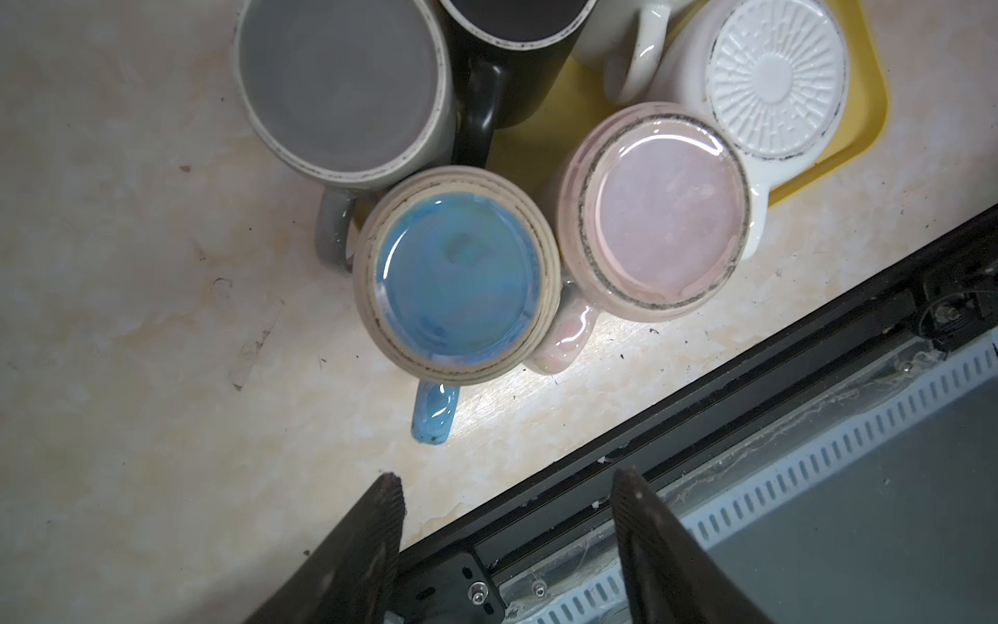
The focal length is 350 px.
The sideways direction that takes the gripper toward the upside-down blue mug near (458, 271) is left.
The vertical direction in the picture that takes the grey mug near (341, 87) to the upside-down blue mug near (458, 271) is down.
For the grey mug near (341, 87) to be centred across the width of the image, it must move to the right.
